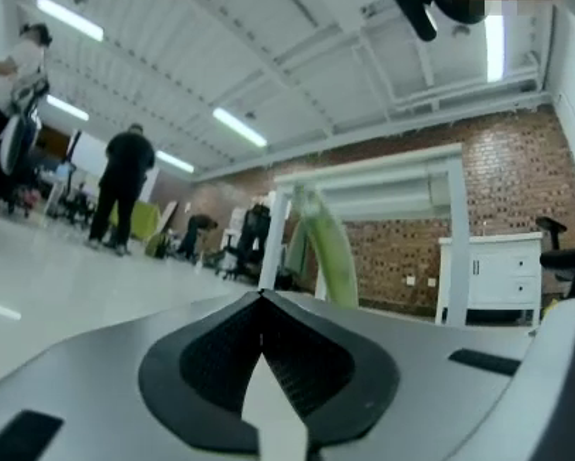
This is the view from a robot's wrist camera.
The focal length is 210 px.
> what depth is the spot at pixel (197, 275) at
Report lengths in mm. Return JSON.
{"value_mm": 2530}
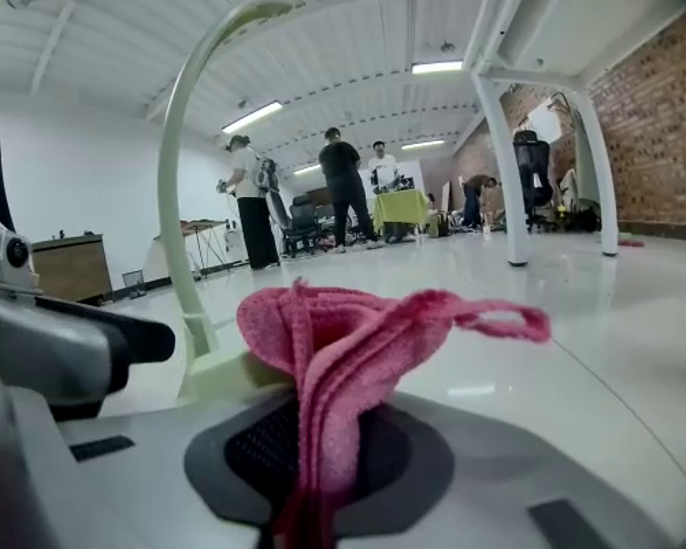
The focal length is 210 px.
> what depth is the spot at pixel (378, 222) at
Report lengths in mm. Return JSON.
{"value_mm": 2881}
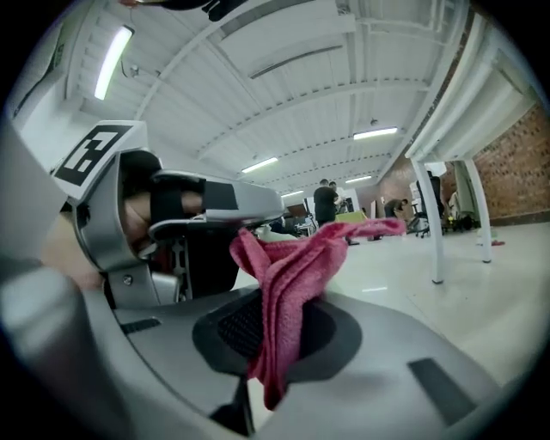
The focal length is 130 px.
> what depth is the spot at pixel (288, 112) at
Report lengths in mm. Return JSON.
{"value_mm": 2095}
